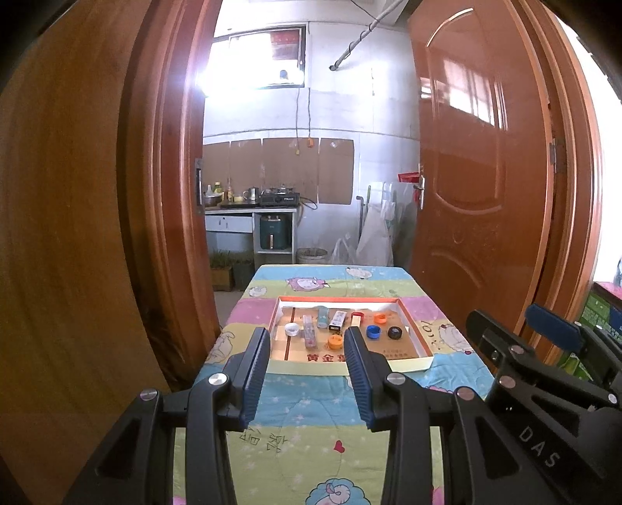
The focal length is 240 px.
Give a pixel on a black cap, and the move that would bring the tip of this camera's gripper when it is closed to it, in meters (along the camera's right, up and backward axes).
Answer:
(395, 332), offset (0.176, -0.090, -0.324)

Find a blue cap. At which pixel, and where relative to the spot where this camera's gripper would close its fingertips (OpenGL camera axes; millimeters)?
(373,331), offset (135, -90, -344)

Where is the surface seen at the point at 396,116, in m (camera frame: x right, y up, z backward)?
(0.894, 1.586, -1.943)

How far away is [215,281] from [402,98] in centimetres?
263.3

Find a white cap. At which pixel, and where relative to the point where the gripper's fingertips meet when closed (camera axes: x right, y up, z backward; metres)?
(292, 329), offset (-0.035, -0.084, -0.351)

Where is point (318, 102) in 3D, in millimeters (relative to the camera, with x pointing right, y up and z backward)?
(97, 1674, -1930)

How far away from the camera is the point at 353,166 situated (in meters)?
2.15

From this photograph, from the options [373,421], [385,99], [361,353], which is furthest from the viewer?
[385,99]

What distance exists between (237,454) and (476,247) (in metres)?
0.91

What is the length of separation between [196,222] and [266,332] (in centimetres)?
31.9

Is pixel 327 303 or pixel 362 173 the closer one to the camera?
pixel 327 303

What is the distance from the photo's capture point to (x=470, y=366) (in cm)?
36.0

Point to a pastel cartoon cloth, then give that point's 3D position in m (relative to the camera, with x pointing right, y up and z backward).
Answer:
(296, 424), at (-0.018, -0.209, -0.280)

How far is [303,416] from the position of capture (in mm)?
294

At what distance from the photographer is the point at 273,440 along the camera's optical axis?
251mm

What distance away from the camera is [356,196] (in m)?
2.24

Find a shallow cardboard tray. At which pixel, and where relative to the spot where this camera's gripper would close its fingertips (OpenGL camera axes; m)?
(418, 342), offset (0.216, -0.105, -0.292)

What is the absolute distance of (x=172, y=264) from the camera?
12.45 inches

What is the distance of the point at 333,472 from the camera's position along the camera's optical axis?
208mm

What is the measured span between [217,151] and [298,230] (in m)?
1.21

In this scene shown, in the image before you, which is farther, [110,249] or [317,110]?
[317,110]

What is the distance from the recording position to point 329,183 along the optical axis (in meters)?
2.21
